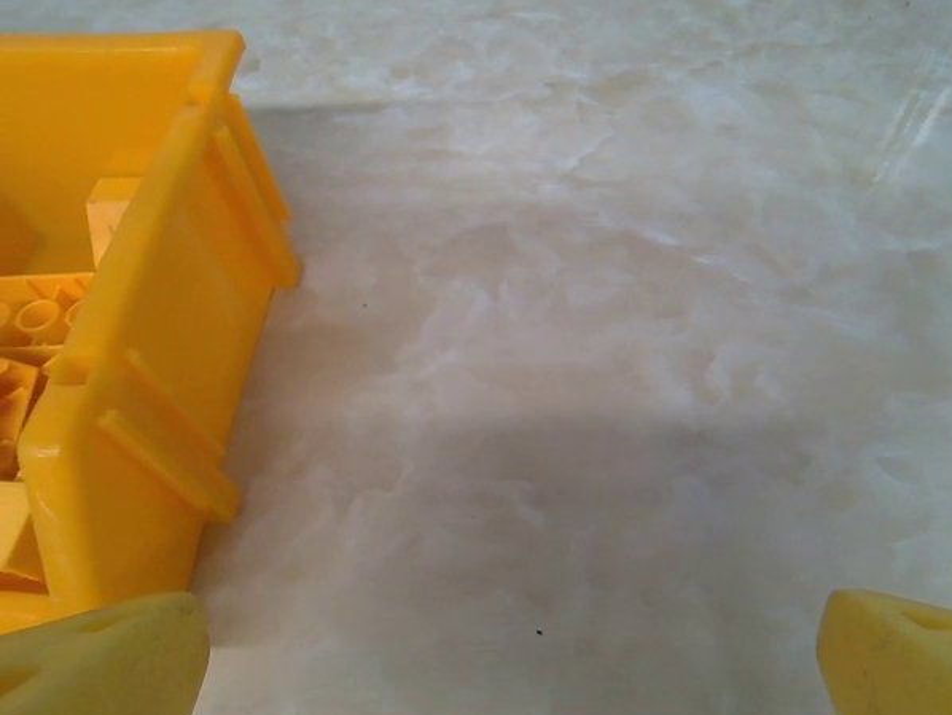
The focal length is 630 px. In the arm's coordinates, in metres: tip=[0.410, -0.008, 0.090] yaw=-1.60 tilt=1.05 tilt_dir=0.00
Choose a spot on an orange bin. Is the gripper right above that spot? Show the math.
Orange bin: pixel (150, 347)
Where the gripper would land: (529, 701)
Gap right in the image: about -0.085 m
Gap up in the image: about 0.067 m
Image right, in the arm's axes = (cos(yaw), sin(yaw)) = (cos(-1.60), sin(-1.60)) = (-0.029, -1.000)
Image up, in the arm's axes = (-sin(yaw), cos(yaw)) = (1.000, -0.029)
Move = gap right * image right + gap up * image up = -0.085 * (-0.029, -1.000) + 0.067 * (1.000, -0.029) = (0.069, 0.083) m
New position = tip + move = (0.410, -0.008) + (0.069, 0.083) = (0.479, 0.075) m
Length of the move = sqrt(0.069^2 + 0.083^2) = 0.108 m
Lined up (within 0.02 m)? 0.108 >= 0.02, so no
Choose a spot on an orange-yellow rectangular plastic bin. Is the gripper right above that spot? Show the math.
Orange-yellow rectangular plastic bin: pixel (161, 316)
Where the gripper would land: (529, 701)
Gap right in the image: about -0.084 m
Gap up in the image: about 0.076 m
Image right, in the arm's axes = (cos(yaw), sin(yaw)) = (cos(-1.60), sin(-1.60)) = (-0.029, -1.000)
Image up, in the arm's axes = (-sin(yaw), cos(yaw)) = (1.000, -0.029)
Move = gap right * image right + gap up * image up = -0.084 * (-0.029, -1.000) + 0.076 * (1.000, -0.029) = (0.078, 0.082) m
New position = tip + move = (0.410, -0.008) + (0.078, 0.082) = (0.488, 0.074) m
Length of the move = sqrt(0.078^2 + 0.082^2) = 0.113 m
Lined up (within 0.02 m)? 0.113 >= 0.02, so no
